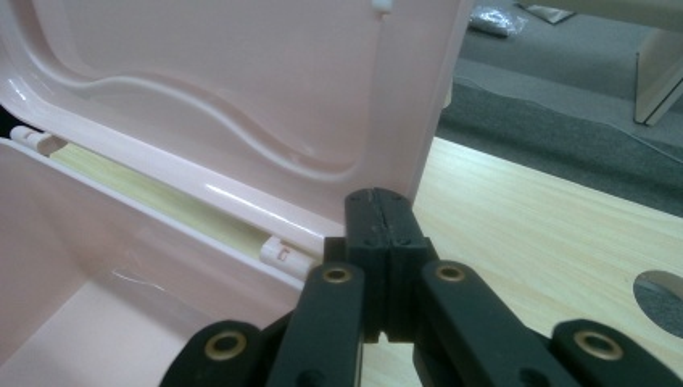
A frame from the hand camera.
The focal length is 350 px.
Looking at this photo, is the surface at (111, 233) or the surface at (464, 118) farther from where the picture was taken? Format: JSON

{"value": "surface at (464, 118)"}

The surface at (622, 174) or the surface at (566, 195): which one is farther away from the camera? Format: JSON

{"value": "surface at (622, 174)"}

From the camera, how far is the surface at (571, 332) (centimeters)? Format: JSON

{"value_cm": 5.6}

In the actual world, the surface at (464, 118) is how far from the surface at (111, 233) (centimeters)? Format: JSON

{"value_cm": 128.3}

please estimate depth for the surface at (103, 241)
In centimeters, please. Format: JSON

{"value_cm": 23.2}

